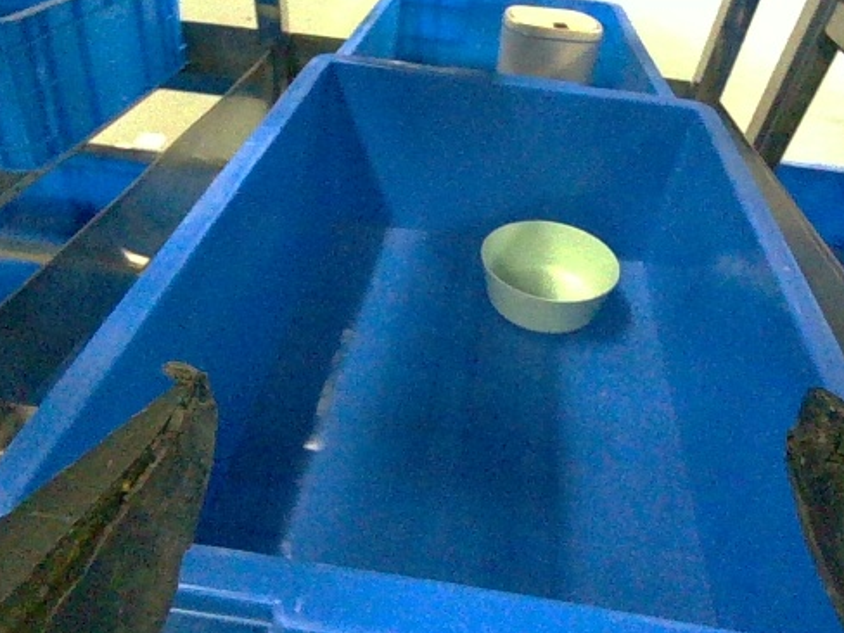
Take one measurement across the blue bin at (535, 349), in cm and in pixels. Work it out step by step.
Physical size: about 36.1 cm
Edges: (87, 348), (840, 351)
Size in pixels = sqrt((840 - 87)^2 + (351 - 348)^2) = 753 px
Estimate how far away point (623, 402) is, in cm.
54.1
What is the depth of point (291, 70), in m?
1.074
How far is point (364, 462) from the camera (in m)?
0.475
